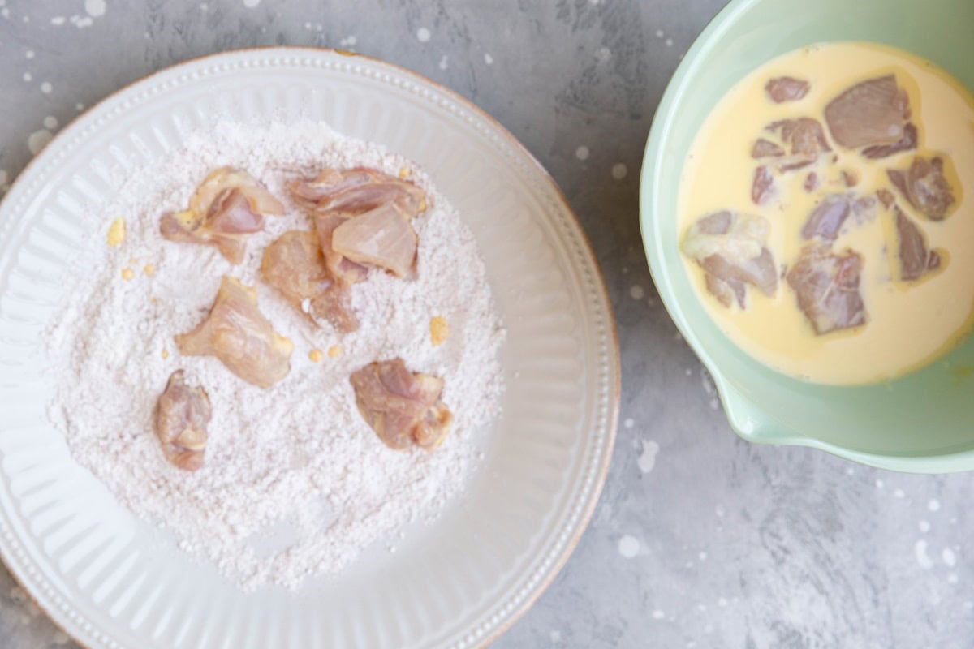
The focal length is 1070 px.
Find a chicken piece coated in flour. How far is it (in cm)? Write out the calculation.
Pixel: (223, 213)
Edge pixels: (162, 237), (271, 195)
Size in pixels = √((271 - 162)² + (237 - 195)²) = 117 px
Physical size ≈ 4.9 cm
Depth = focal length × physical size / size in pixels = 1070 × 4.9 / 117 = 44.8 cm
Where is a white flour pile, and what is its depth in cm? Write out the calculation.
Pixel: (288, 428)
Edge pixels: (86, 261), (459, 491)
Size in pixels = √((459 - 86)² + (491 - 261)²) = 438 px
Physical size ≈ 18.7 cm
Depth = focal length × physical size / size in pixels = 1070 × 18.7 / 438 = 45.7 cm
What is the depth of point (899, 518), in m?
0.48
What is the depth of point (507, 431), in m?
0.46
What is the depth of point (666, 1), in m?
0.47
